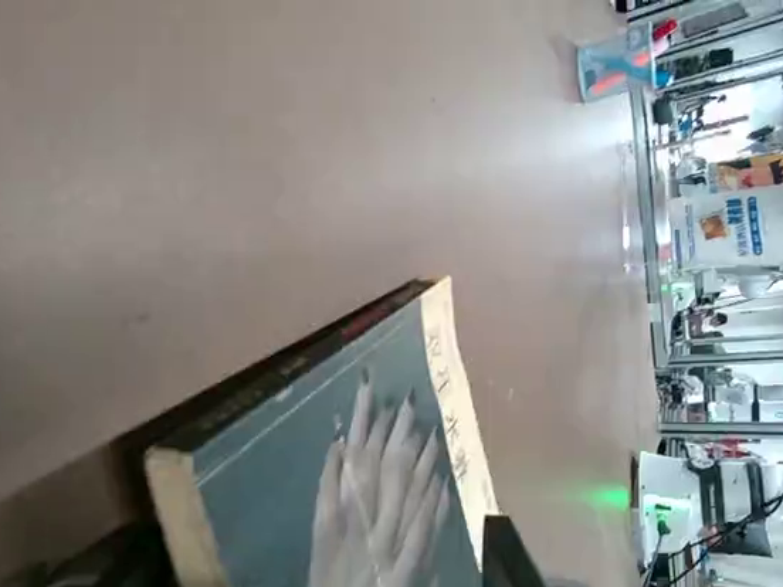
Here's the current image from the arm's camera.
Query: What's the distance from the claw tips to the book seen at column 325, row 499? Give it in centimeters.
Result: 1.2cm
